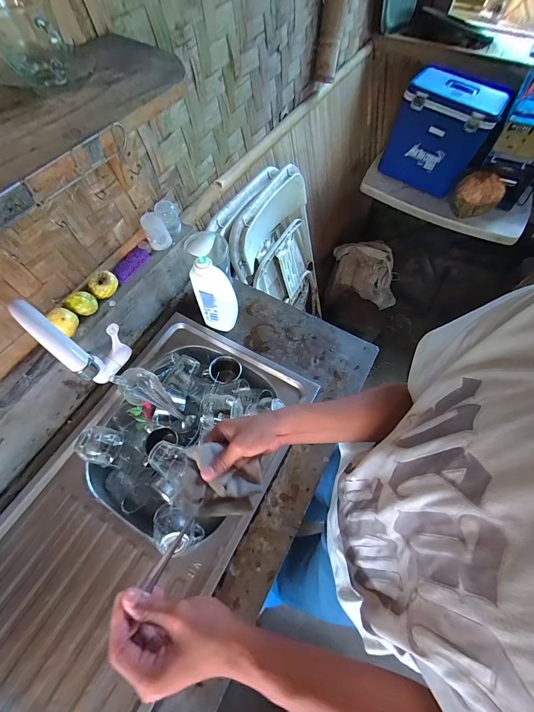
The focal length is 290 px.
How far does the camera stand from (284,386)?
2.144 feet

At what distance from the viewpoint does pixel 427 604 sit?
0.809 feet

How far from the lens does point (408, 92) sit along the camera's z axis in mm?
1132

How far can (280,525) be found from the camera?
0.53m

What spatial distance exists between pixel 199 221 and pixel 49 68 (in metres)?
0.43

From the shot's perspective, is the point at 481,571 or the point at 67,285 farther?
the point at 67,285

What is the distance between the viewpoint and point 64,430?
2.007 ft

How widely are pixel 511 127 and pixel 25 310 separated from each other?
5.488 ft

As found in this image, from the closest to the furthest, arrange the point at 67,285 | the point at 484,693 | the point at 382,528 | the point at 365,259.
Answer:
the point at 484,693 < the point at 382,528 < the point at 67,285 < the point at 365,259

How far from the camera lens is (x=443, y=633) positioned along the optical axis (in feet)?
0.71

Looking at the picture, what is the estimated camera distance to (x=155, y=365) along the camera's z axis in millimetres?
677

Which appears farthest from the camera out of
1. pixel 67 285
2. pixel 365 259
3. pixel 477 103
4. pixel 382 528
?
pixel 365 259

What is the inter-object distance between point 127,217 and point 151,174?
11.2cm

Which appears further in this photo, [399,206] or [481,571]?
[399,206]

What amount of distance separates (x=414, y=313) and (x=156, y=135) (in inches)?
70.94

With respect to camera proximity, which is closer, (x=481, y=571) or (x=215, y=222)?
(x=481, y=571)

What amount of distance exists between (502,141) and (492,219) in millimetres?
295

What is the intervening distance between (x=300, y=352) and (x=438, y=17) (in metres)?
1.83

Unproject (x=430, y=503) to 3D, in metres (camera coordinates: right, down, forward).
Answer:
(0.145, 0.131, 0.258)

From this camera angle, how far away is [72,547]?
521mm

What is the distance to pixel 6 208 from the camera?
30.7 centimetres

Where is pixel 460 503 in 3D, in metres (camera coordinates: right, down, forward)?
(0.153, 0.116, 0.229)

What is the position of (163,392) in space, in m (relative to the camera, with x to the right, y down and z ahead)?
(-0.211, 0.074, 0.590)
